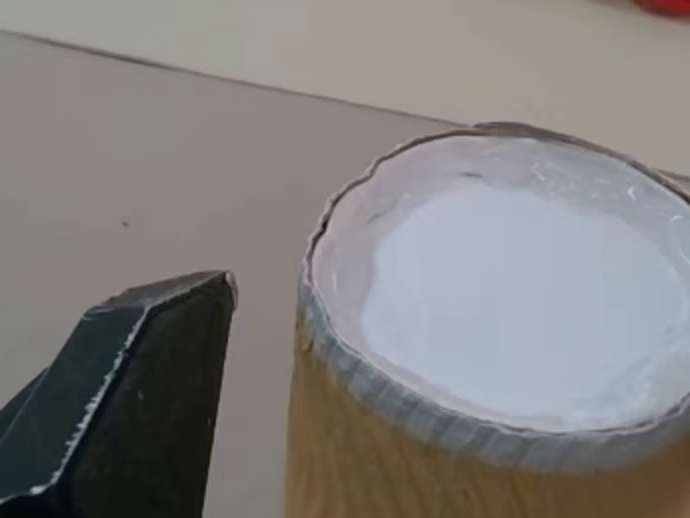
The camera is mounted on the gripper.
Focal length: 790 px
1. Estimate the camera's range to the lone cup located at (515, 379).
7.9 centimetres
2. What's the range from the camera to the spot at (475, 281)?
9.1 centimetres
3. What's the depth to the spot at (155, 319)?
8.0 centimetres
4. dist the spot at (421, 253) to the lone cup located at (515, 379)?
2.2 centimetres
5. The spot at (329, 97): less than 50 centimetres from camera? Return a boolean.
True
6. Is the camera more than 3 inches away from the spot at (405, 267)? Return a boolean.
True
